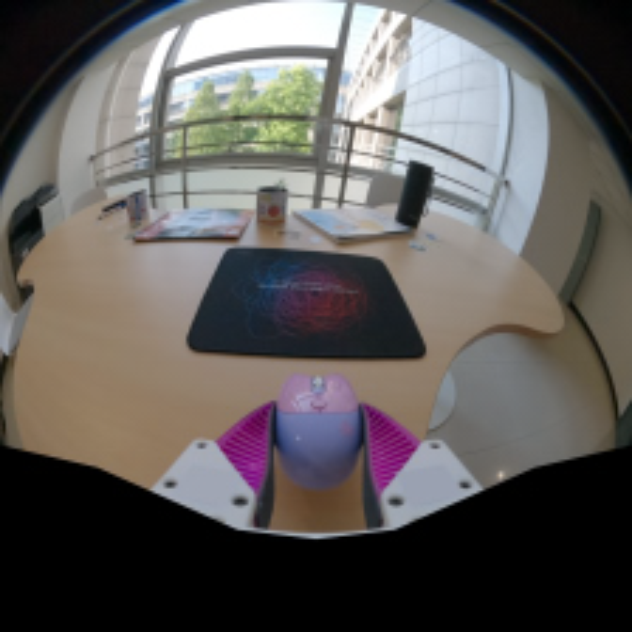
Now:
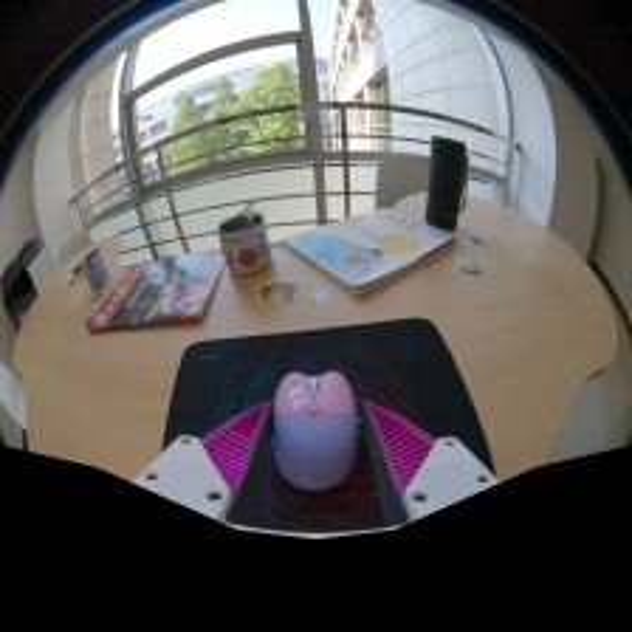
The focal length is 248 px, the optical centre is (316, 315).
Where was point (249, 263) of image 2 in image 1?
[273, 215]
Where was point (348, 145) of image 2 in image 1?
[351, 160]
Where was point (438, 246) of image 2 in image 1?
[397, 231]
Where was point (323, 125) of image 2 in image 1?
[331, 138]
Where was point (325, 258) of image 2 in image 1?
[320, 223]
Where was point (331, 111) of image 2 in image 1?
[342, 127]
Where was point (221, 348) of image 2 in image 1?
[252, 251]
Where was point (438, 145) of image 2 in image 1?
[412, 166]
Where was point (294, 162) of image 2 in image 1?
[299, 165]
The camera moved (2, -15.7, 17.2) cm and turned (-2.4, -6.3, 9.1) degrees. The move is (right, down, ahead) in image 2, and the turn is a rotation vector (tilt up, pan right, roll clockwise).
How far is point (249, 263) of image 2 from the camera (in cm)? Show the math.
Same point in image 1: (273, 215)
Lens distortion: too large to triangulate
Depth by eye ≈ 34.2 cm
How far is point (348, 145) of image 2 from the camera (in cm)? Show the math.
Same point in image 1: (351, 160)
Lens distortion: too large to triangulate
Depth by eye ≈ 129.3 cm
